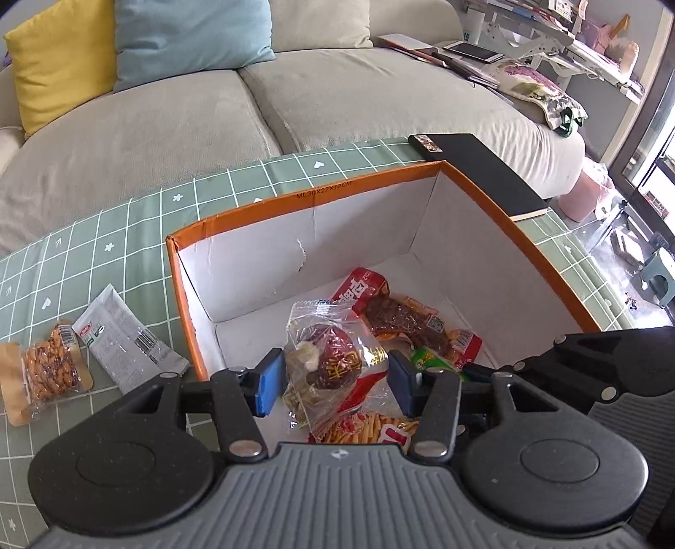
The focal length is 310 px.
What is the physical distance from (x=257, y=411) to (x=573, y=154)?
44.54 inches

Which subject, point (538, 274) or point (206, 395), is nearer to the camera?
point (206, 395)

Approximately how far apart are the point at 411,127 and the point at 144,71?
675 mm

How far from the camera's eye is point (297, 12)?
65.3 cm

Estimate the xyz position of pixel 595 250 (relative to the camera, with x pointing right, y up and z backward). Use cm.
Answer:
(110.1, 13.4, -101.0)

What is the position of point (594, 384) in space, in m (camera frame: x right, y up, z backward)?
(0.110, -0.044, -0.097)

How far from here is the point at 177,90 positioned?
1.751 feet

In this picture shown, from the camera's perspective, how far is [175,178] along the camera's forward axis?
1.266 ft

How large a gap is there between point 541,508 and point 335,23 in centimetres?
107.0

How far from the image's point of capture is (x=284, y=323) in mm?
263

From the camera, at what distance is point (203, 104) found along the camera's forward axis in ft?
1.62

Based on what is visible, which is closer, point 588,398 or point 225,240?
point 588,398

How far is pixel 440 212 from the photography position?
0.26 metres

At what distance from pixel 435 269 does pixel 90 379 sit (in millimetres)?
343

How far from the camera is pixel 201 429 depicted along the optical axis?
20.5cm

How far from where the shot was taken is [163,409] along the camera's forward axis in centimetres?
7.0

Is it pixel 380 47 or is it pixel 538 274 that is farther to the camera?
pixel 380 47

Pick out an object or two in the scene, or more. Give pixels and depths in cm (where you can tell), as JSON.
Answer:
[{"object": "black notebook", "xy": [481, 173], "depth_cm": 41.5}, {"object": "nut packet", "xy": [46, 371]}, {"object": "orange-rimmed cardboard box", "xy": [304, 198], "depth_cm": 19.5}, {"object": "red date snack", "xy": [333, 359], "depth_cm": 13.6}, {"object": "grey sofa", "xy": [168, 118], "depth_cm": 46.2}, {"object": "grey-white packet", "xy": [126, 338], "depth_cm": 22.7}]
